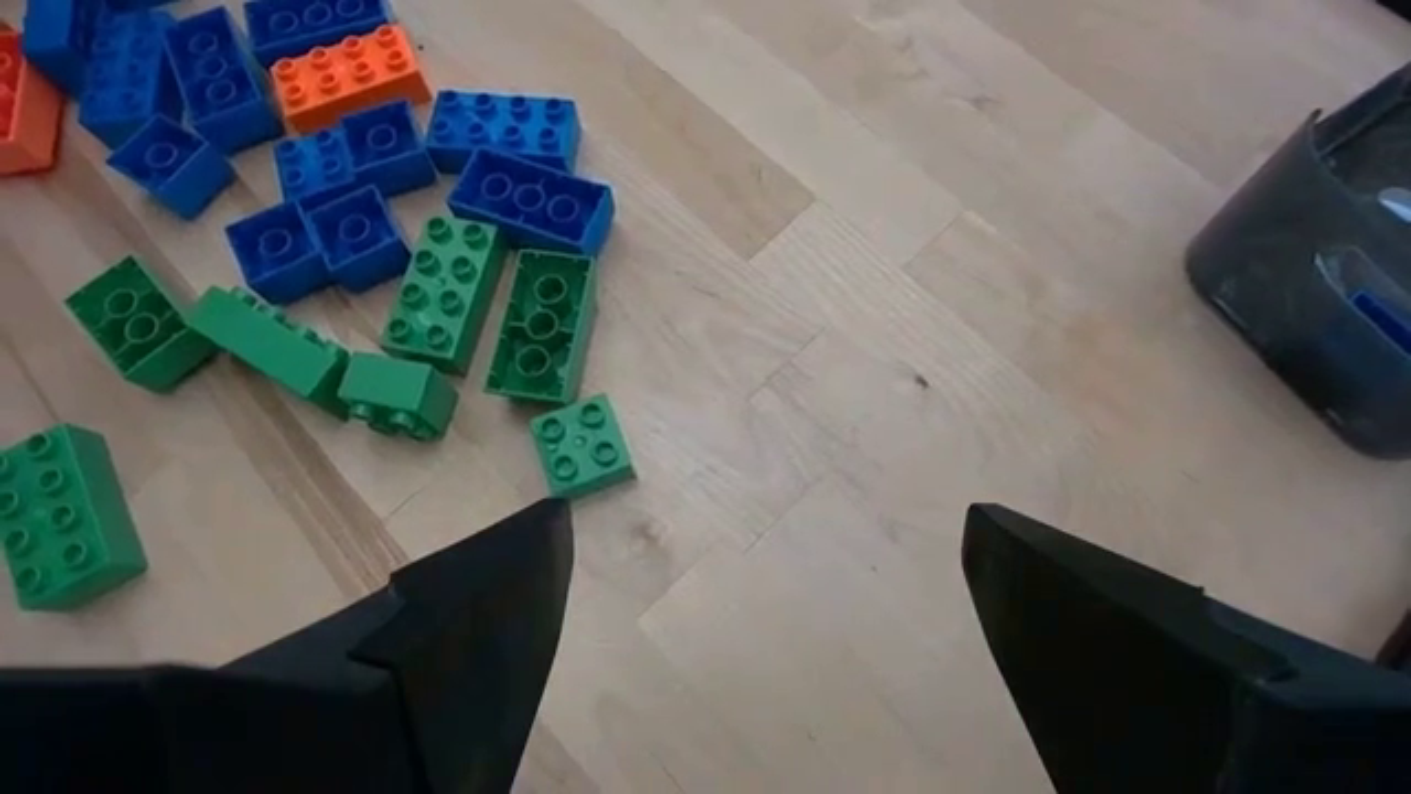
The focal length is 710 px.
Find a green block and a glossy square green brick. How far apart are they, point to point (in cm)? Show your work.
Green block: at (76, 554), depth ≈ 25.9 cm
Glossy square green brick: at (400, 395), depth ≈ 26.6 cm
Difference in the image plane ≈ 13.1 cm
Depth difference = 26.6 − 25.9 = 0.7 cm
Total distance = √(difference in the image plane² + depth difference²) = √(13.1² + 0.7²) = 13.1 cm
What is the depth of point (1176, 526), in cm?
28.0
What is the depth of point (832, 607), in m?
0.270
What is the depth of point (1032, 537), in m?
0.091
